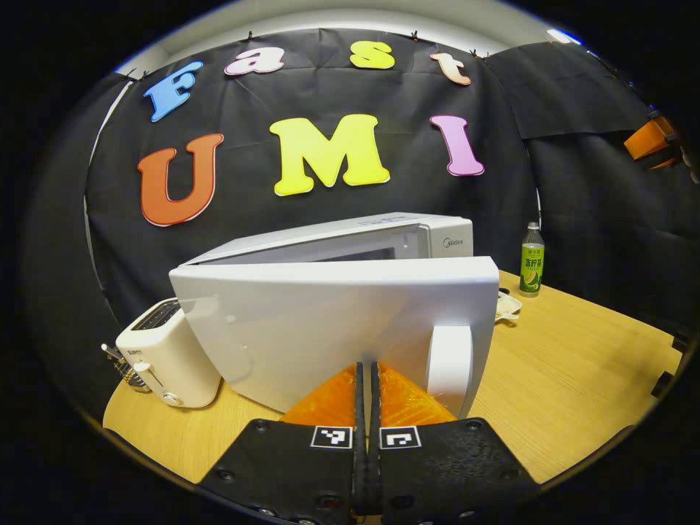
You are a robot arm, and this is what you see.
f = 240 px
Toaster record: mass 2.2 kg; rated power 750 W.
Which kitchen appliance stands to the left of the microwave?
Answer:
A white toaster
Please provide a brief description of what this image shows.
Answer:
A gripper is positioned before a white microwave with its door ajar on a wooden table, with a toaster and a bottle nearby and colourful letters on a black curtain behind.
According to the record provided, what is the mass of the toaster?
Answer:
The mass of the toaster is 2.2 kg.
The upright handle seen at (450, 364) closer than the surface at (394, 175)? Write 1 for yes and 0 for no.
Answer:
1
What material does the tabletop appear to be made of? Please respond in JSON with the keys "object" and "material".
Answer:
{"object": "tabletop", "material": "wood"}
